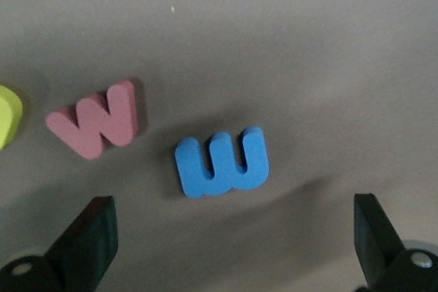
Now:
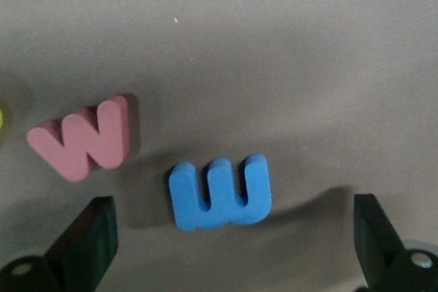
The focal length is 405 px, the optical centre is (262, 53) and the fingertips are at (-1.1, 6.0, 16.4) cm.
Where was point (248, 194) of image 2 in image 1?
[247, 162]
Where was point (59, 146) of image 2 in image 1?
[75, 128]
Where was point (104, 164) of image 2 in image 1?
[116, 142]
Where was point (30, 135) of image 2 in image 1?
[49, 119]
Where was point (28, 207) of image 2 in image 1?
[50, 185]
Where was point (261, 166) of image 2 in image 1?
[257, 136]
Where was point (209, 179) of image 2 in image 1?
[211, 151]
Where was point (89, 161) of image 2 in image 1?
[102, 140]
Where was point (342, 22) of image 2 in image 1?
[323, 2]
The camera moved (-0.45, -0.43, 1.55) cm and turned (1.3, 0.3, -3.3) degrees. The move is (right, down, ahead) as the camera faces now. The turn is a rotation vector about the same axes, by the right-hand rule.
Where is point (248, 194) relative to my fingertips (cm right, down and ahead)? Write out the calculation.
In image 1: (247, 162)
Lens distortion: small
Without the rotation = (247, 162) rotated by (-1.3, -0.3, 3.3) degrees = (238, 171)
Shift in y = 171 - 194 = -23 px
Pixels from centre = 171 - 53 = 118 px
Depth = (focal length * move down - pixels from centre * move ahead) / shift = (405 * (-0.43) - 118 * 1.55) / (-23) = (-174.15 - 182.9) / (-23) = -357.05 / (-23) = 15.5 cm
Right of the camera = (x - centre x) * depth / focal length = (248 - 262) * 15.5 / 405 = -0.5 cm
Down from the camera = (y - centre y) * depth / focal length = (194 - 53) * 15.5 / 405 = 5.4 cm
From the fingertips = (right, down, depth) - fingertips = (-0.5, 5.4, 15.5) - (-1.1, 6.0, 16.4) = (0.6, -0.6, -0.9) cm
Would the fingertips close on that exact spot? yes
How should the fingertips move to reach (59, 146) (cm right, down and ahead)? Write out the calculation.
In image 1: (75, 128)
Lens distortion: small
Without the rotation = (75, 128) rotated by (-1.3, -0.3, 3.3) degrees = (67, 127)
Shift in y = 127 - 146 = -19 px
Pixels from centre = 127 - 53 = 74 px
Depth = (focal length * move down - pixels from centre * move ahead) / shift = (405 * (-0.43) - 74 * 1.55) / (-19) = (-174.15 - 114.7) / (-19) = -288.85 / (-19) = 15.2 cm
Right of the camera = (x - centre x) * depth / focal length = (59 - 262) * 15.2 / 405 = -7.6 cm
Down from the camera = (y - centre y) * depth / focal length = (146 - 53) * 15.2 / 405 = 3.5 cm
From the fingertips = (right, down, depth) - fingertips = (-7.6, 3.5, 15.2) - (-1.1, 6.0, 16.4) = (-6.5, -2.5, -1.2) cm
Would the fingertips close on that exact spot? no
